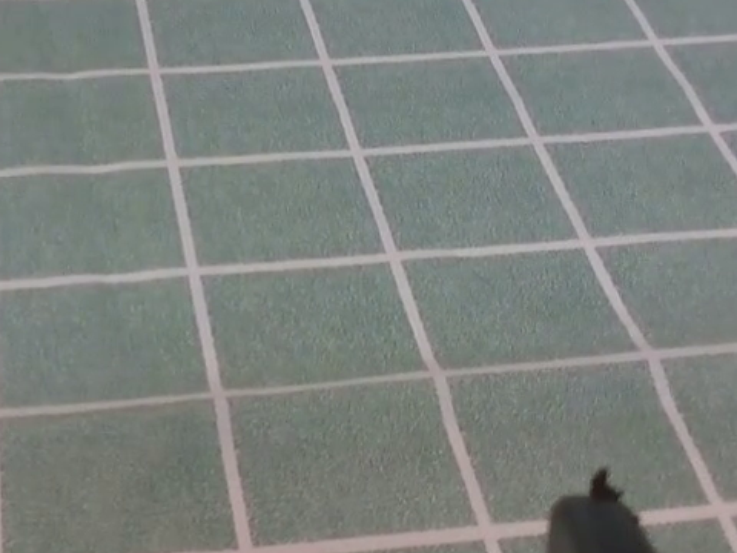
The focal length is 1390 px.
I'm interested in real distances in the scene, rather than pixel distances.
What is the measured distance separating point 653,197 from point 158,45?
139 millimetres

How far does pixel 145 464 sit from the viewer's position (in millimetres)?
282

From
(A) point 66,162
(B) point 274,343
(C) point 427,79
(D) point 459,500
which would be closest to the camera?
(D) point 459,500

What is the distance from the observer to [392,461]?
29.2 cm

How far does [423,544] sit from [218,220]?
0.330ft

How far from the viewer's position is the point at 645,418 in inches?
12.19

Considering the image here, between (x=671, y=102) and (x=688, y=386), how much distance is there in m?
0.106

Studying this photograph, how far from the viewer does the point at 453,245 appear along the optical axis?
0.342m

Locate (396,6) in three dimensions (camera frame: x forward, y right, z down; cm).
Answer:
(41.4, 0.8, -8.0)

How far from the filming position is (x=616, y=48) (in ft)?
1.349

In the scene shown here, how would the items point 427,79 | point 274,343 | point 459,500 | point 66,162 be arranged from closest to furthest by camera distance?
point 459,500
point 274,343
point 66,162
point 427,79

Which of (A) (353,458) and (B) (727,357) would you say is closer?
(A) (353,458)

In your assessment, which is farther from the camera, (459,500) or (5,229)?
(5,229)

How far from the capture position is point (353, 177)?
0.356 metres

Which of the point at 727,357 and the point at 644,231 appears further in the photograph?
the point at 644,231

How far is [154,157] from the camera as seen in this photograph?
35.2cm

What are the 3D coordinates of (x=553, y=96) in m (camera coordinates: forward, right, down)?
(0.391, 0.050, -0.049)

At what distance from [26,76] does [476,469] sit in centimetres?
16.6

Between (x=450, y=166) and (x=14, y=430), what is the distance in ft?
0.451

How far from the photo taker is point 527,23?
415 mm

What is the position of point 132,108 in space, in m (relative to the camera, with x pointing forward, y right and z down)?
(0.365, -0.062, -0.045)

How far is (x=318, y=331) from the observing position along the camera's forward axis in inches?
12.41

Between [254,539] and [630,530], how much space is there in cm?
16.8
